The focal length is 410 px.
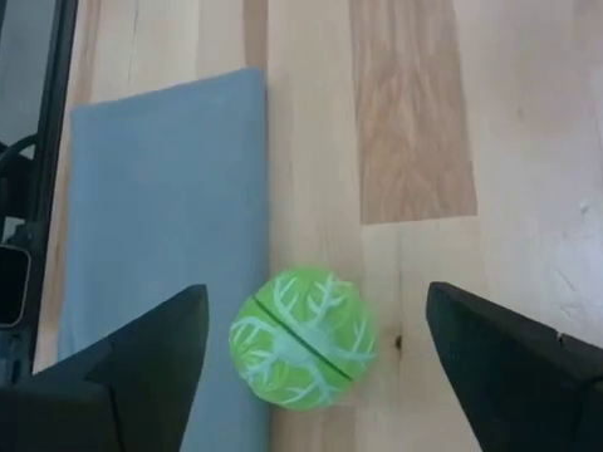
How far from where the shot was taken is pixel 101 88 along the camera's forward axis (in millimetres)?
251

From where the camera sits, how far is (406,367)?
16.1 cm

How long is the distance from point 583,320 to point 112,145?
0.730 ft

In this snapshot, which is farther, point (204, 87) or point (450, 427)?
point (204, 87)

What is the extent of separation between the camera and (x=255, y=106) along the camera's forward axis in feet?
0.64

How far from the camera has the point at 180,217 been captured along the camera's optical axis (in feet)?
0.63

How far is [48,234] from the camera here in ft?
0.77

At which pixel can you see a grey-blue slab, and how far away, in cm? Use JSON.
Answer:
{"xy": [166, 215], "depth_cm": 19.5}

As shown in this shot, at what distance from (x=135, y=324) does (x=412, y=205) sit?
0.13m

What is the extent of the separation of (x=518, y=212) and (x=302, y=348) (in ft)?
0.32

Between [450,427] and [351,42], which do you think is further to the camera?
[351,42]

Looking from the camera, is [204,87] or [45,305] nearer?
[204,87]

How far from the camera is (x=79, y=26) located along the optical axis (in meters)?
0.27

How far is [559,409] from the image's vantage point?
0.06 m

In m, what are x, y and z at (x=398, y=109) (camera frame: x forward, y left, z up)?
(0.185, -0.043, 0.052)

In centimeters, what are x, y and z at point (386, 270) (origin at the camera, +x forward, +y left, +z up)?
(17.1, -3.5, -1.9)

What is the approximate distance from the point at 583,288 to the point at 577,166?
46 millimetres

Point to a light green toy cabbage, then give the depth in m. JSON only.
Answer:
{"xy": [304, 338], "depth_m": 0.134}

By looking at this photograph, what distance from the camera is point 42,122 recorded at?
0.852 ft
